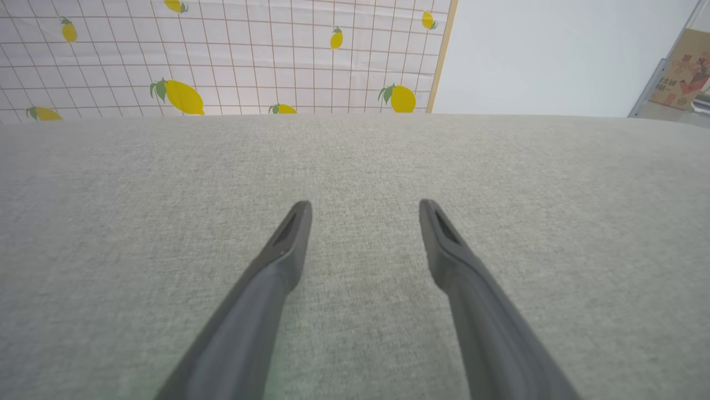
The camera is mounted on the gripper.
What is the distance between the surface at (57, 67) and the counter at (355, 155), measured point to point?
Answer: 823 mm
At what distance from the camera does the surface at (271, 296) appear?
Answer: 71 mm
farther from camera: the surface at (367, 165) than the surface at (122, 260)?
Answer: yes
